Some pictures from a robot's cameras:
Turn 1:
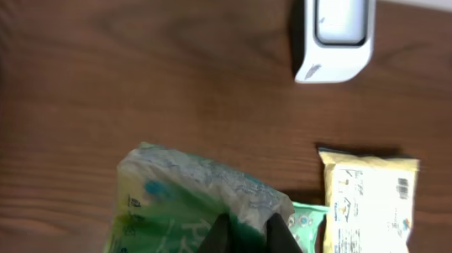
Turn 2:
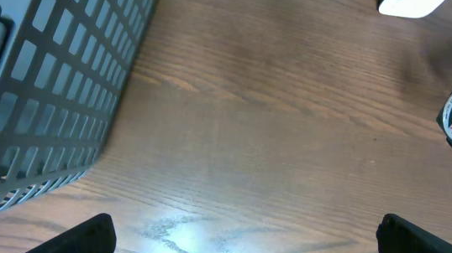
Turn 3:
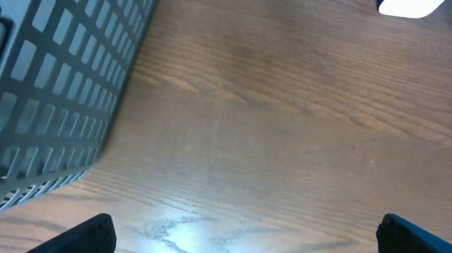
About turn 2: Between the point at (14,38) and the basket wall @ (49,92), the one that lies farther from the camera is the basket wall @ (49,92).
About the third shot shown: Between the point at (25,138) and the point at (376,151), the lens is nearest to the point at (25,138).
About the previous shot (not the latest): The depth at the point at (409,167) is 16.5 inches.
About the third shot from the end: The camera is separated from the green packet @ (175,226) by 4.2 inches.
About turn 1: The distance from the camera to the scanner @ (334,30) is 12.5 inches.
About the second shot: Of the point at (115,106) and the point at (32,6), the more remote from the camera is the point at (115,106).
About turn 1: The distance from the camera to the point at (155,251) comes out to 4.3 inches.
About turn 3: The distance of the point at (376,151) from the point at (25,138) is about 17.5 inches.
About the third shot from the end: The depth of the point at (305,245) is 12.0 inches.
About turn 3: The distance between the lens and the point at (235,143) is 16.5 inches.
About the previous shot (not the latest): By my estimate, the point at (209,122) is 16.7 inches from the camera.
